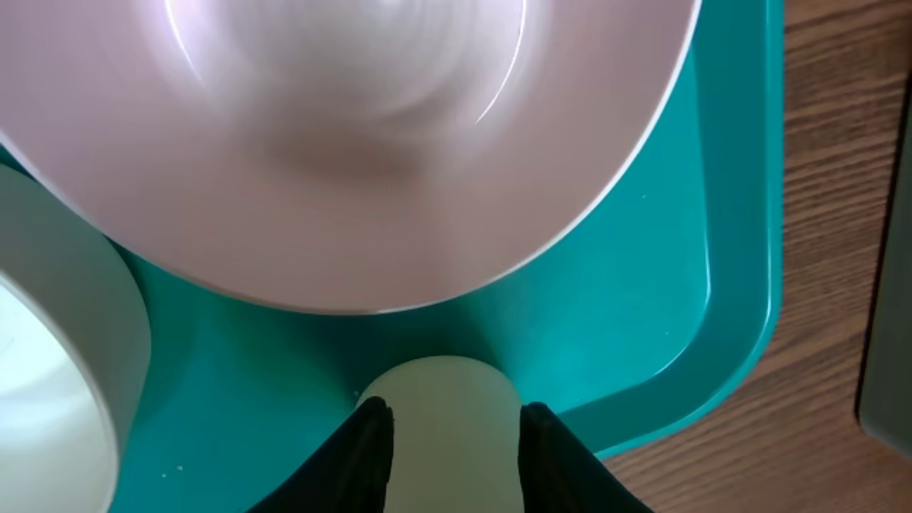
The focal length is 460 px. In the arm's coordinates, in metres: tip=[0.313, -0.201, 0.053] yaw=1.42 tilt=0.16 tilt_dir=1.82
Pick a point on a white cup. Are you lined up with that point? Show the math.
White cup: at (433, 419)
Spot straight below the gripper: (428, 293)
Gap right in the image ≈ -0.003 m
Gap up in the image ≈ -0.017 m
Image right, in the arm's axes = (cos(yaw), sin(yaw)) = (cos(1.42), sin(1.42)) = (0.150, 0.989)
Image up, in the arm's axes = (-sin(yaw), cos(yaw)) = (-0.989, 0.150)
Move = gap right · image right + gap up · image up = -0.003 · (0.150, 0.989) + (-0.017) · (-0.989, 0.150) = (0.016, -0.006) m
New position = tip + move = (0.313, -0.201) + (0.016, -0.006) = (0.329, -0.207) m
Distance to move = √(0.016² + (-0.006)²) = 0.017 m
Lined up (within 0.02 m)? 0.017 < 0.02, so yes
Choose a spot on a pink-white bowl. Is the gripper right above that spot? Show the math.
Pink-white bowl: at (356, 128)
Spot straight below the gripper: (428, 293)
Gap right in the image ≈ -0.019 m
Gap up in the image ≈ 0.053 m
Image right, in the arm's axes = (cos(yaw), sin(yaw)) = (cos(1.42), sin(1.42)) = (0.150, 0.989)
Image up, in the arm's axes = (-sin(yaw), cos(yaw)) = (-0.989, 0.150)
Move = gap right · image right + gap up · image up = -0.019 · (0.150, 0.989) + 0.053 · (-0.989, 0.150) = (-0.055, -0.011) m
New position = tip + move = (0.313, -0.201) + (-0.055, -0.011) = (0.258, -0.212) m
Distance to move = √((-0.055)² + (-0.011)²) = 0.056 m
Lined up (within 0.02 m)? 0.056 ≥ 0.02, so no
